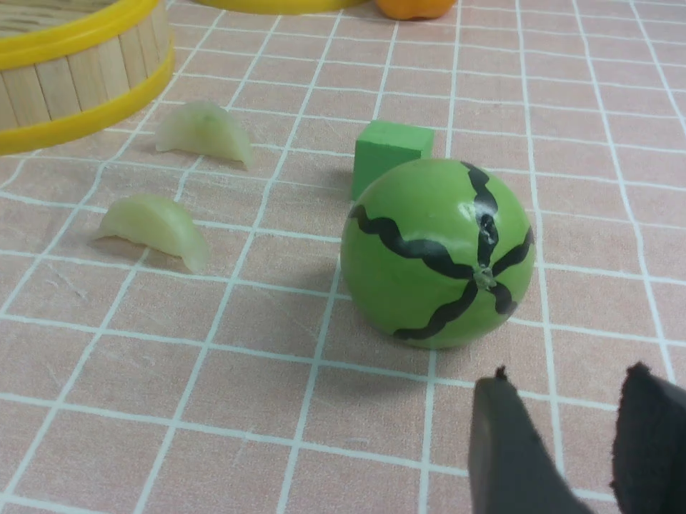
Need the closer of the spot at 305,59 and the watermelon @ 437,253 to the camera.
The watermelon @ 437,253
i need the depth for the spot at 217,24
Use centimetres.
Around 53.2 centimetres
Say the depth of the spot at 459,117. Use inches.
Around 17.1 inches
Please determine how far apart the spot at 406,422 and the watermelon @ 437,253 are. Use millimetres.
Around 69 millimetres
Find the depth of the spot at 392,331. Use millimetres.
Around 268 millimetres
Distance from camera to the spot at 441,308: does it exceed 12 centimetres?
Yes
